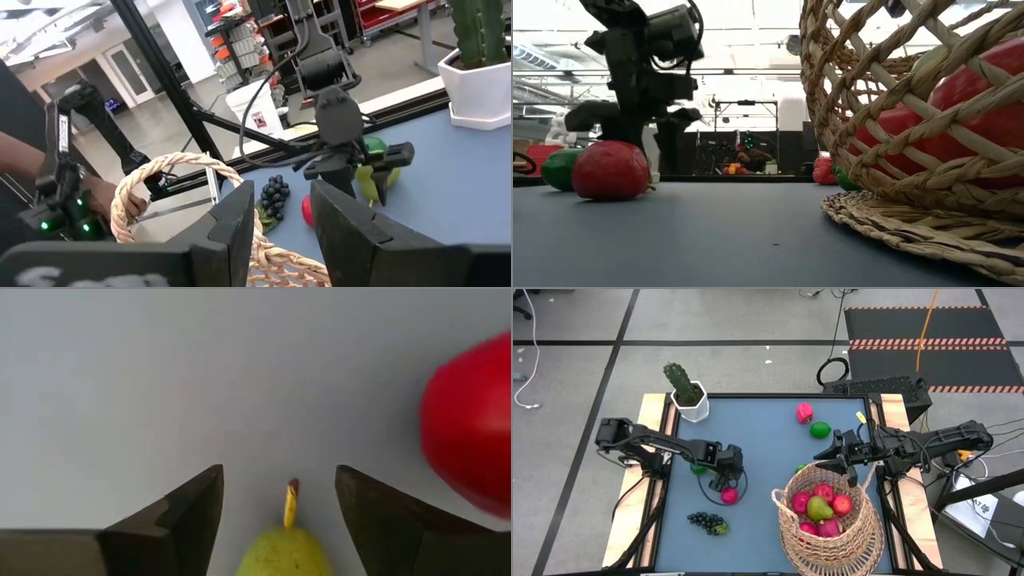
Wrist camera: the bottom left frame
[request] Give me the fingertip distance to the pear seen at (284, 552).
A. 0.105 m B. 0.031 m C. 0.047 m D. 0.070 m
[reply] B
